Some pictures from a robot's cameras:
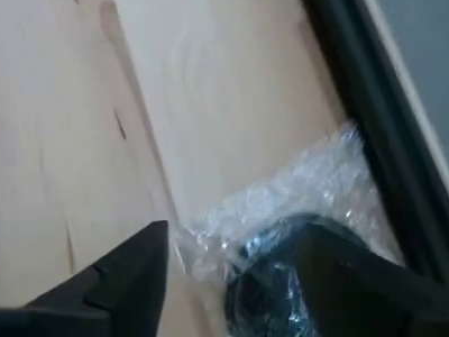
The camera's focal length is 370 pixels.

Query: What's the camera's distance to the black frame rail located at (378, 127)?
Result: 172 millimetres
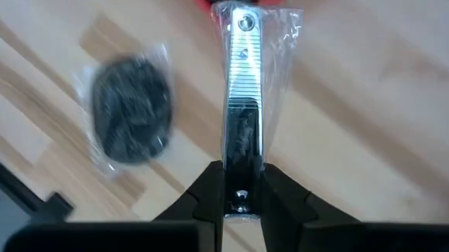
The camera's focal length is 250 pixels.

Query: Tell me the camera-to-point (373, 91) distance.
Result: 209 millimetres
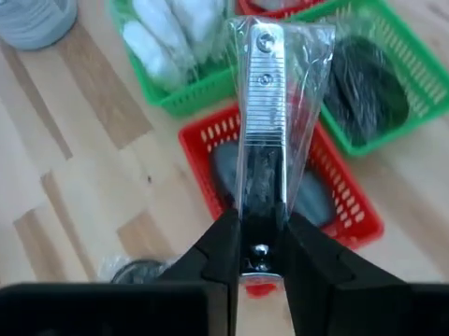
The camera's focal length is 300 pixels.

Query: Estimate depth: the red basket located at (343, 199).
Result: 249 millimetres
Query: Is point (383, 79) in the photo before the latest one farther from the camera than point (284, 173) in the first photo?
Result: yes
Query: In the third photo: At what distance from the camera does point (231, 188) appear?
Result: 259 millimetres
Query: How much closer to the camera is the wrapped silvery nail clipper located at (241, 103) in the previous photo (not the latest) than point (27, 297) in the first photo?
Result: 40 millimetres
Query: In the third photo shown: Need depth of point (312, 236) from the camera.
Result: 82 millimetres
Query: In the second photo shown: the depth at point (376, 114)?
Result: 210 millimetres
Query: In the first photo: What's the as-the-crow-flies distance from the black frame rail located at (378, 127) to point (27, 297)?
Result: 165 millimetres
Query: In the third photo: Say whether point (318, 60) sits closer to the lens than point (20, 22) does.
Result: yes
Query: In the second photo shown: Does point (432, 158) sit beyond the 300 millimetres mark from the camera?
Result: no
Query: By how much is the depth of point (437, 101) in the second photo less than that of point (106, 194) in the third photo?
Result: 114 millimetres
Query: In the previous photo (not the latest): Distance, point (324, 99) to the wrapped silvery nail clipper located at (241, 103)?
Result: 144 millimetres
